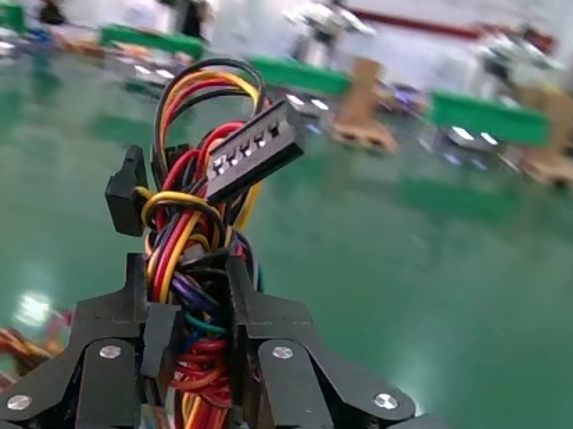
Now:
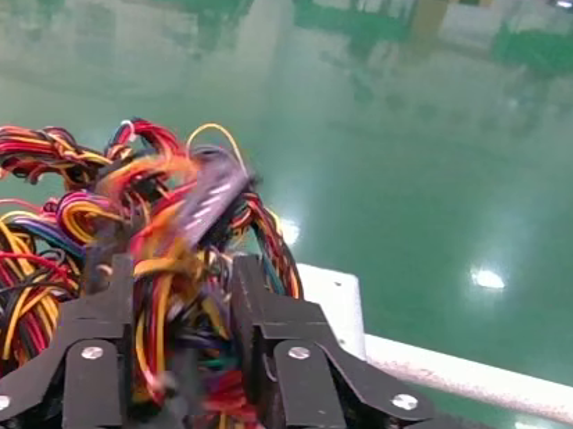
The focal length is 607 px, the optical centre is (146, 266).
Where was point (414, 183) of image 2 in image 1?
[324, 310]
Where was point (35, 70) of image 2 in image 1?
out of view
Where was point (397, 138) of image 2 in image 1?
[309, 268]
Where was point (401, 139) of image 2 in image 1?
[313, 269]
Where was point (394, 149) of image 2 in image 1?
[307, 278]
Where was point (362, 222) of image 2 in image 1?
hidden
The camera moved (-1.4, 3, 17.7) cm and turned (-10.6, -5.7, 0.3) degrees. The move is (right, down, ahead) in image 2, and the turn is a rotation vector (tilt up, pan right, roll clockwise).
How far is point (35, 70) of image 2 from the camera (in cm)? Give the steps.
Same point in image 1: out of view, so can't triangulate
Depth ≈ 294.6 cm
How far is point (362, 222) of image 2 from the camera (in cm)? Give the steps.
Same point in image 1: hidden, so can't triangulate
Depth ≈ 213.8 cm
